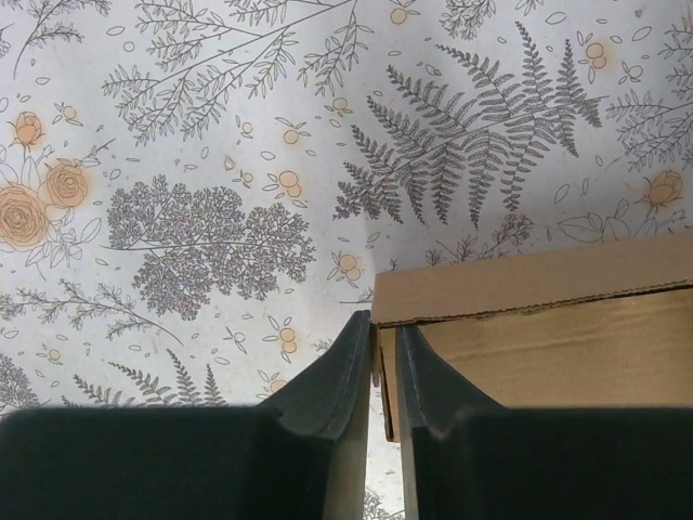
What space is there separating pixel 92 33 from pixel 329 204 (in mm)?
169

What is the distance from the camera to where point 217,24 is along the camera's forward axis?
0.885 ft

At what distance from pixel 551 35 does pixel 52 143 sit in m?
0.30

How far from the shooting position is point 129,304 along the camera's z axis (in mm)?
313

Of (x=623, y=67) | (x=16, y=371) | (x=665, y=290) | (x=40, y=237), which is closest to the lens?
(x=665, y=290)

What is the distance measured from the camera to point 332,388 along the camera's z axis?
8.8cm

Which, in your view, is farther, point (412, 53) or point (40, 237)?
point (40, 237)

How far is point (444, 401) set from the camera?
0.261ft

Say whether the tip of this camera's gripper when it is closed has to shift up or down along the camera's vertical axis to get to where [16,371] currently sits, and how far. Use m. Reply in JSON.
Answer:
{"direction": "down", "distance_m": 0.056}

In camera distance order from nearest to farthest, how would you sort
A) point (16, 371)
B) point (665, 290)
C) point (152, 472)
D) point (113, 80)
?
point (152, 472)
point (665, 290)
point (113, 80)
point (16, 371)

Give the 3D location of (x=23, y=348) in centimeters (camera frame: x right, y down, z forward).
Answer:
(-21.7, 6.0, 33.5)

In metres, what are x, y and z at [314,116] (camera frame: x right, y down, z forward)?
(-0.017, -0.082, 0.269)

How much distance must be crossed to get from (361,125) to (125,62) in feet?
0.47

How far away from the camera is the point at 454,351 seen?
177mm

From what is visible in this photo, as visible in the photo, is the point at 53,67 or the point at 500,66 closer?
the point at 500,66

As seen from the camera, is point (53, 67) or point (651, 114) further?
point (53, 67)

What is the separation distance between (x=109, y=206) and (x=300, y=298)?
131mm

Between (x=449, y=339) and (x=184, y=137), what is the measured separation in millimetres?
201

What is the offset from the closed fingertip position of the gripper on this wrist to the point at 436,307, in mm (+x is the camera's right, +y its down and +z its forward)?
(22, -2, 30)

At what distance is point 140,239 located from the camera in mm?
303

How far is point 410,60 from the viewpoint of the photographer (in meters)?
0.25

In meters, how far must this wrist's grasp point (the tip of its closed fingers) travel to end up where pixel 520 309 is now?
0.06

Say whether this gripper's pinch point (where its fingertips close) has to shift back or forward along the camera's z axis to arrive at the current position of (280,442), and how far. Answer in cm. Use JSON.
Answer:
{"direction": "back", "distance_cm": 10.6}

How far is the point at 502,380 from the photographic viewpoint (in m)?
0.18

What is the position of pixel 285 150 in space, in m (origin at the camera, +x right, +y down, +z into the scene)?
(-0.035, -0.064, 0.275)

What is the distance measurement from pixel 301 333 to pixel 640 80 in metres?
0.24

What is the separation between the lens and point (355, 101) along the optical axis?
26.3 centimetres
